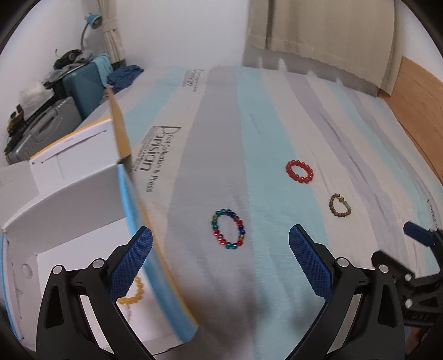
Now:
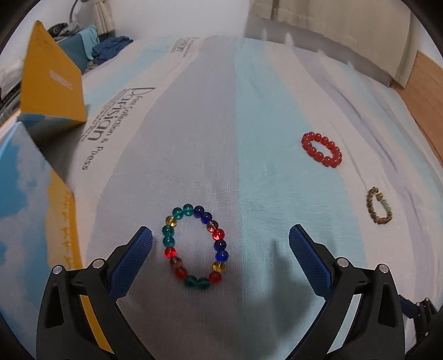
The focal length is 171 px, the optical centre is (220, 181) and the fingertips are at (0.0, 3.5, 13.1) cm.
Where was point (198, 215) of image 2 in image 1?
[228, 214]
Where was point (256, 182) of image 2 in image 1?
[258, 195]
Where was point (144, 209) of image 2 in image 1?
[199, 213]
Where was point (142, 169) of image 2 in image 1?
[192, 191]
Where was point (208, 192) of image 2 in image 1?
[232, 202]
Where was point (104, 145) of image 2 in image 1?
[158, 175]
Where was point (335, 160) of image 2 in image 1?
[307, 178]
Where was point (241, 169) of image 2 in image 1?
[249, 188]
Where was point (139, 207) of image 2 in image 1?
[196, 212]
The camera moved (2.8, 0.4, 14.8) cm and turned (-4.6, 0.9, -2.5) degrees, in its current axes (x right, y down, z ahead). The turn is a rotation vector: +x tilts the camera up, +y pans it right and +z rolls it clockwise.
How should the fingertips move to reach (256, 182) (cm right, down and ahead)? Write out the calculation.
Same point in image 1: (258, 195)
Lens distortion: small
Corrected for the turn = (258, 195) rotated by (4.6, -0.9, 2.5) degrees = (255, 183)
Parallax in x = 255 - 256 = -1 px, too small to triangulate
Depth: about 17.7 cm
Right of the camera = (x - centre x) * depth / focal length = (256 - 220) * 17.7 / 171 = 3.7 cm
Down from the camera = (y - centre y) * depth / focal length = (182 - 181) * 17.7 / 171 = 0.1 cm
From the fingertips = (right, down, depth) - fingertips = (3.7, 0.1, 17.7) - (0.0, 3.5, 13.1) = (3.7, -3.4, 4.6) cm
Would closing now pinch that exact spot? no
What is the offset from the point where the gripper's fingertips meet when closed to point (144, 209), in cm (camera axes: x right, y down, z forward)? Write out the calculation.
Same point in image 1: (199, 213)
Lens distortion: too large to triangulate
Depth: about 14.8 cm
Right of the camera: about -7.2 cm
Down from the camera: about 2.6 cm
From the fingertips = (right, down, depth) - fingertips = (-7.2, 2.6, 14.8) - (0.0, 3.5, 13.1) = (-7.2, -0.9, 1.7) cm
Would closing now pinch that exact spot? no
